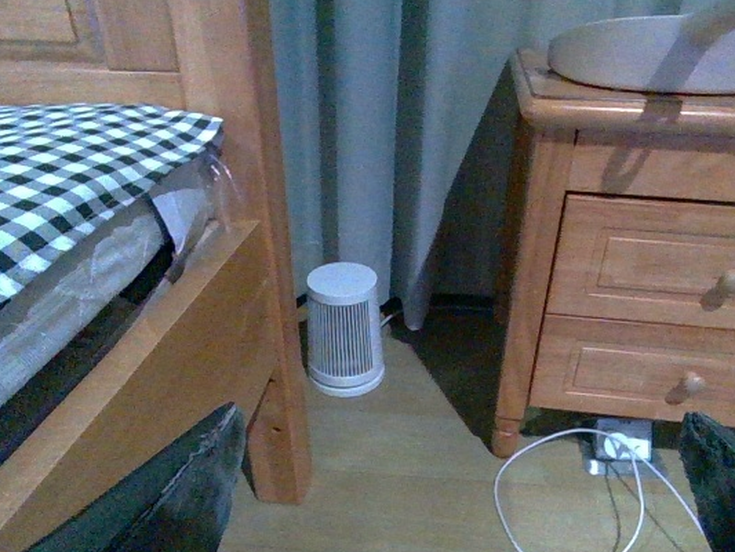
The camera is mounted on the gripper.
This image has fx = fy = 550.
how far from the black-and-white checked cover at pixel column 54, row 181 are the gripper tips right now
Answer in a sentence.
From the fingertips, the distance to the black-and-white checked cover at pixel column 54, row 181 comes to 291 mm.

